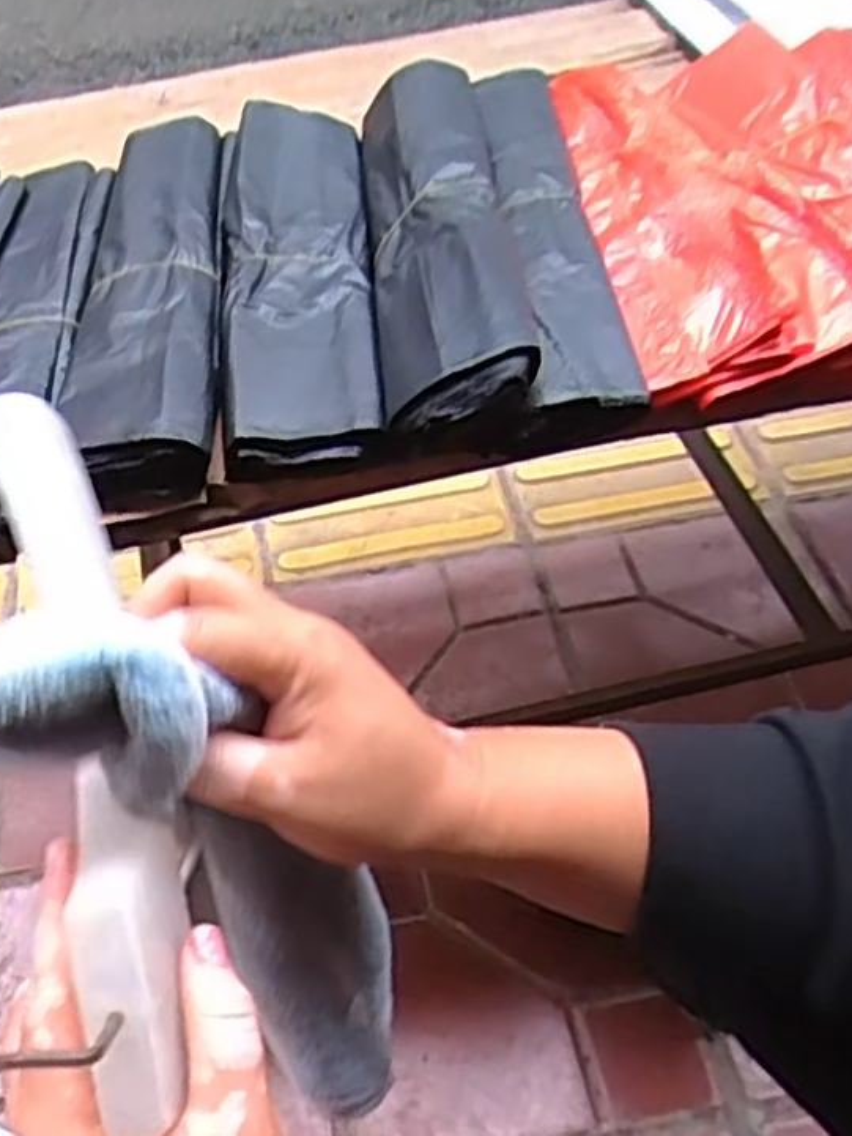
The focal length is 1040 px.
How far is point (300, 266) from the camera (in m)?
0.622
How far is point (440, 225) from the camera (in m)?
0.608
